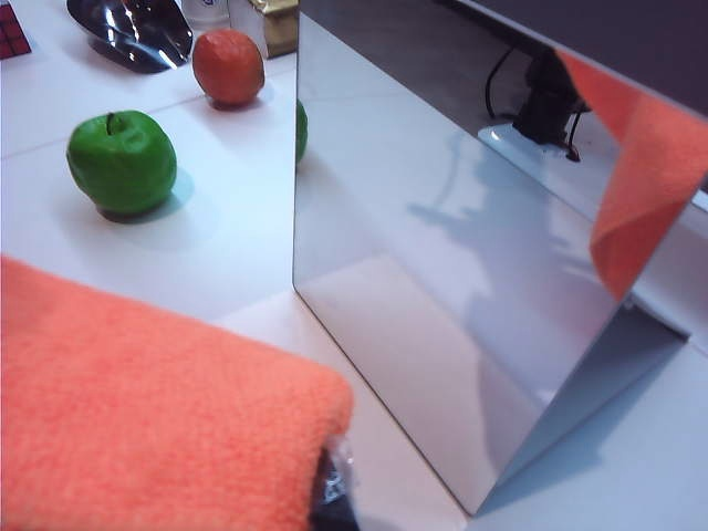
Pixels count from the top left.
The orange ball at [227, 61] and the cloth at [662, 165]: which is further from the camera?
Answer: The orange ball.
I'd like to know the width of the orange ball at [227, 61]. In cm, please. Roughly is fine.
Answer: 7 centimeters.
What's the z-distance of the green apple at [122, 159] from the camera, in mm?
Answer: 379 millimeters.
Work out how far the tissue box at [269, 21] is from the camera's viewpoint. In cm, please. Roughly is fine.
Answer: 60 centimeters.
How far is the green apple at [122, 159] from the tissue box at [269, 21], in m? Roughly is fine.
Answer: 0.31 meters.
